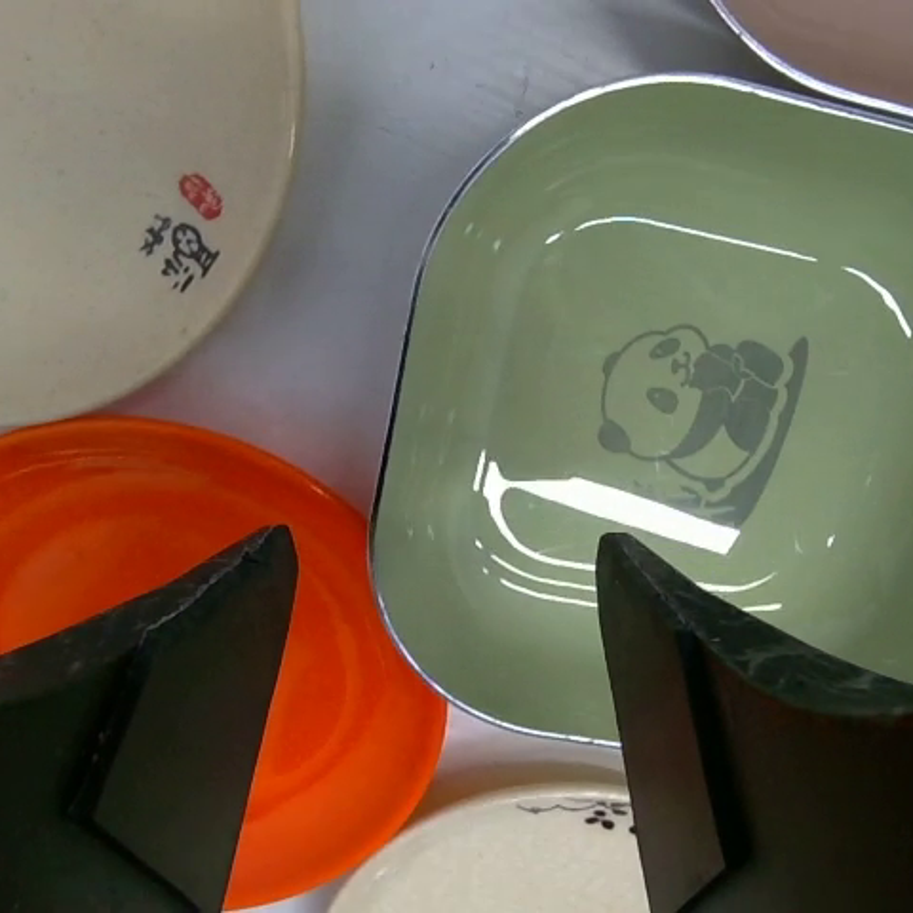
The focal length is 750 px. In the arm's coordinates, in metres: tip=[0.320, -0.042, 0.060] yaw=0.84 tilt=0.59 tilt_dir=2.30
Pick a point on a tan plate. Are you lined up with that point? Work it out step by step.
Tan plate: pixel (84, 156)
Going straight down, the gripper lands at: (437, 481)
Error right in the picture ≈ -0.074 m
Error up in the picture ≈ 0.076 m
Picture right, in the arm's axes = (cos(yaw), sin(yaw)) = (cos(0.84), sin(0.84)) = (0.667, 0.745)
Picture up, in the arm's axes = (-sin(yaw), cos(yaw)) = (-0.745, 0.667)
Move = error right · picture right + error up · picture up = -0.074 · (0.667, 0.745) + 0.076 · (-0.745, 0.667) = (-0.106, -0.004) m
Goal = tip + move = (0.320, -0.042) + (-0.106, -0.004) = (0.214, -0.046) m
Distance to move = √((-0.106)² + (-0.004)²) = 0.106 m
Lined up (within 0.02 m)? 0.106 ≥ 0.02, so no
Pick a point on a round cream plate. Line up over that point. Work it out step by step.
Round cream plate: pixel (548, 847)
Going straight down, the gripper lands at: (437, 481)
Error right in the picture ≈ 0.032 m
Error up in the picture ≈ -0.120 m
Picture right, in the arm's axes = (cos(yaw), sin(yaw)) = (cos(0.84), sin(0.84)) = (0.667, 0.745)
Picture up, in the arm's axes = (-sin(yaw), cos(yaw)) = (-0.745, 0.667)
Move = error right · picture right + error up · picture up = 0.032 · (0.667, 0.745) + (-0.120) · (-0.745, 0.667) = (0.111, -0.056) m
Goal = tip + move = (0.320, -0.042) + (0.111, -0.056) = (0.431, -0.098) m
Distance to move = √(0.111² + (-0.056)²) = 0.124 m
Lined up already (within 0.02 m)? 0.124 ≥ 0.02, so no
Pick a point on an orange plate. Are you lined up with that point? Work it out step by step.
Orange plate: pixel (61, 522)
Going straight down, the gripper lands at: (437, 481)
Error right in the picture ≈ -0.092 m
Error up in the picture ≈ -0.008 m
Picture right, in the arm's axes = (cos(yaw), sin(yaw)) = (cos(0.84), sin(0.84)) = (0.667, 0.745)
Picture up, in the arm's axes = (-sin(yaw), cos(yaw)) = (-0.745, 0.667)
Move = error right · picture right + error up · picture up = -0.092 · (0.667, 0.745) + (-0.008) · (-0.745, 0.667) = (-0.055, -0.074) m
Goal = tip + move = (0.320, -0.042) + (-0.055, -0.074) = (0.265, -0.116) m
Distance to move = √((-0.055)² + (-0.074)²) = 0.092 m
Lined up (within 0.02 m)? 0.092 ≥ 0.02, so no
